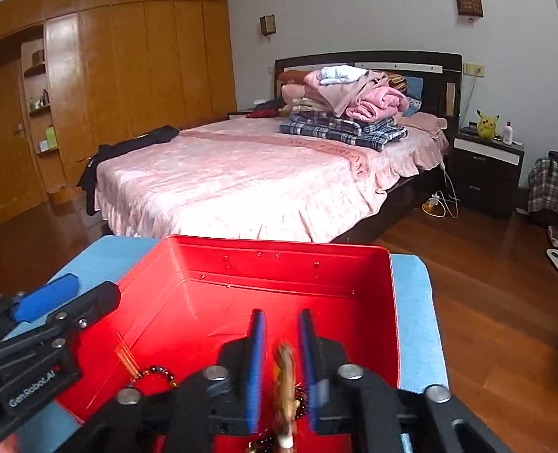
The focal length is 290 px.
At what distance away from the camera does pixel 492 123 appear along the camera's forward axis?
1325 millimetres

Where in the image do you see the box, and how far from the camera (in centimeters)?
(281, 262), 30.1 centimeters

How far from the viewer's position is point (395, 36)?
6.001 ft

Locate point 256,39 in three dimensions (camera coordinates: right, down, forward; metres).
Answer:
(-0.267, -2.244, 2.916)

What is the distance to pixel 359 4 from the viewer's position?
1889 millimetres

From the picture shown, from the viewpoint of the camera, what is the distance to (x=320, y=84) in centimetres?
122.6

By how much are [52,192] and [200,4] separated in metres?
2.87

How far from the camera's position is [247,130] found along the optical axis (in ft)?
5.82

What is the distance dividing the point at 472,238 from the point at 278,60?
265.9 centimetres

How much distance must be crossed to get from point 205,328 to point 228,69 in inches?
151.61

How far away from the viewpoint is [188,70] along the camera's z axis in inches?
118.61

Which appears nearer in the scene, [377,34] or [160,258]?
[160,258]

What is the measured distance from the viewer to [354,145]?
1.22 m

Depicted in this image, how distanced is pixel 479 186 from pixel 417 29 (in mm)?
1316

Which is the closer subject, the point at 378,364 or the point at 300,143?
the point at 378,364

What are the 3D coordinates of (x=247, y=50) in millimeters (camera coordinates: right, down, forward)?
(-392, -2201, 3091)

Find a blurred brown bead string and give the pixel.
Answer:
[284,398]

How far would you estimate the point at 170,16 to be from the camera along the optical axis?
2.56m

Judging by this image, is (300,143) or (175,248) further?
(300,143)
